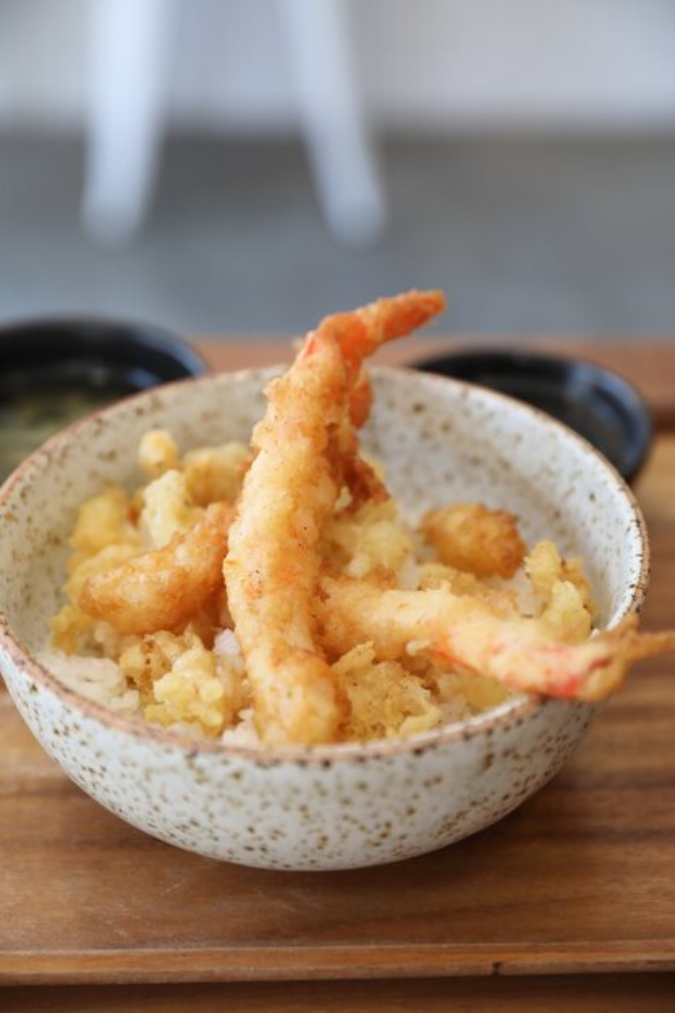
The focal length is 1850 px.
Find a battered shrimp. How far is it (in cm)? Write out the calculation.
Position in the image: (301, 515)
Opposite edges: (263, 735), (343, 314)
Apparent size = √((343 - 263)² + (735 - 314)²) = 429 px
Actual size ≈ 9.7 cm
Distance from the camera = focal length · actual size / apparent size = 1850 · 9.7 / 429 = 41.8 cm
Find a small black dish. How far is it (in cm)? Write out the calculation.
Position in the image: (564, 397)
Opposite edges: (413, 363), (651, 434)
Apparent size = √((651 - 413)² + (434 - 363)²) = 248 px
Actual size ≈ 7.7 cm
Distance from the camera = focal length · actual size / apparent size = 1850 · 7.7 / 248 = 57.4 cm
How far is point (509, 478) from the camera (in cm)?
49.3
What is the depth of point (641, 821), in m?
0.44
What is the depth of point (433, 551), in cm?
47.2
